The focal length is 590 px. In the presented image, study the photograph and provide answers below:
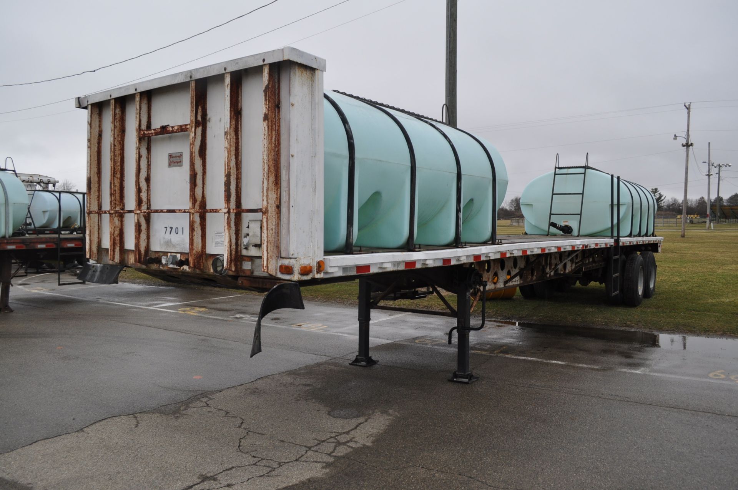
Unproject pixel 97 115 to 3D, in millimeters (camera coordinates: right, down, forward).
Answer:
(-2626, -1251, 5699)

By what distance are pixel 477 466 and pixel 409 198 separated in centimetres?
254

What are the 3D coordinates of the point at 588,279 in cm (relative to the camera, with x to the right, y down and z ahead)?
(453, 72, 1220)

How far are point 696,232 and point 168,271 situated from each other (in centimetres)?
6100

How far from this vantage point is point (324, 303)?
13156 millimetres

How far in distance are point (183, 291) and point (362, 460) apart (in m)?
12.1

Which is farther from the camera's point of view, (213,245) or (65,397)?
(65,397)

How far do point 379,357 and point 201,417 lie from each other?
3.09 meters

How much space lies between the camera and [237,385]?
21.3 feet

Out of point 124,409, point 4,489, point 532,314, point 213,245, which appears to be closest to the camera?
point 4,489

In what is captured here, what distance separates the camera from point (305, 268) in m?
4.23

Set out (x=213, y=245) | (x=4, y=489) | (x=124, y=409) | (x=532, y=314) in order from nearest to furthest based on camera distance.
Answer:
(x=4, y=489), (x=213, y=245), (x=124, y=409), (x=532, y=314)

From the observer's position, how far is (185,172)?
16.3ft

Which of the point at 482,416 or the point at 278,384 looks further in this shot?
the point at 278,384

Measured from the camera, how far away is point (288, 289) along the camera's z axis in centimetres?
424

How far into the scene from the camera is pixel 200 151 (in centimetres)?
479

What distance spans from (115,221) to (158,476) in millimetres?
2485

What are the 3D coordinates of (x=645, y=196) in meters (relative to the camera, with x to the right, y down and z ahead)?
(6.92, -1.20, 14.78)

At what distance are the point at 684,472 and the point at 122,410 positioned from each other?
4.76 metres

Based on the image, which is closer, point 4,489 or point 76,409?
point 4,489

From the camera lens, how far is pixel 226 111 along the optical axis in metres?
4.48

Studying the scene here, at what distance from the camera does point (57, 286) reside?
53.9ft

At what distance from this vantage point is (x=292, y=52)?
13.5 feet
